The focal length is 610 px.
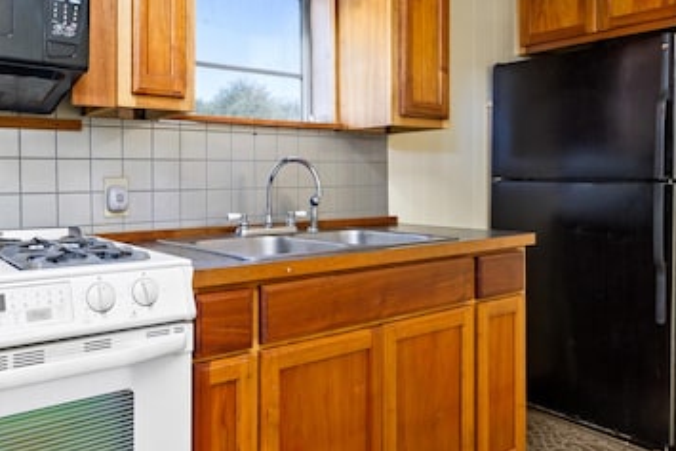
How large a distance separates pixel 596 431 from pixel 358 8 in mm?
2127

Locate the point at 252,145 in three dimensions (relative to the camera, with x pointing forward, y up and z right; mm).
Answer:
(2264, 301, -324)

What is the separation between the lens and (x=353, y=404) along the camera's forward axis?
1776 millimetres

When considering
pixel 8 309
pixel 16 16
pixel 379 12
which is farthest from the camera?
pixel 379 12

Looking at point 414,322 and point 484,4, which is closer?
point 414,322

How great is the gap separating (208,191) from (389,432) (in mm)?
985

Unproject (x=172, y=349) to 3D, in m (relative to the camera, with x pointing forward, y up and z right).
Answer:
(1.33, -0.27, -0.37)

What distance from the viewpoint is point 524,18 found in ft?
11.0

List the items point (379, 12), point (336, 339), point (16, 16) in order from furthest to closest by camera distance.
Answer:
1. point (379, 12)
2. point (336, 339)
3. point (16, 16)

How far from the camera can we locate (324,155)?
252cm

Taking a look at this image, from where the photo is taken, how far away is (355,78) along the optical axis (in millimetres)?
2478

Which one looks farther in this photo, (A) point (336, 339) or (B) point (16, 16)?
(A) point (336, 339)

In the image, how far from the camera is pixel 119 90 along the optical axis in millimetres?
1646

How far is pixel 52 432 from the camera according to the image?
120 centimetres

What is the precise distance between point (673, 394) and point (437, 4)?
1859 mm

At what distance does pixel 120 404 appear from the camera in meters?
1.30

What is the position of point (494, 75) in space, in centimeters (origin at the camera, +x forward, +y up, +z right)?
(323, 78, 79)

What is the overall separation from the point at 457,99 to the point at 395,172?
0.61 metres

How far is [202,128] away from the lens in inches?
83.0

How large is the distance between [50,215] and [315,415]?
0.96 m

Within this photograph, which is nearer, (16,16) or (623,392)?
(16,16)

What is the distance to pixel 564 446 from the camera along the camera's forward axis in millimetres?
2772

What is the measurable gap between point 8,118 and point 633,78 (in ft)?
8.05
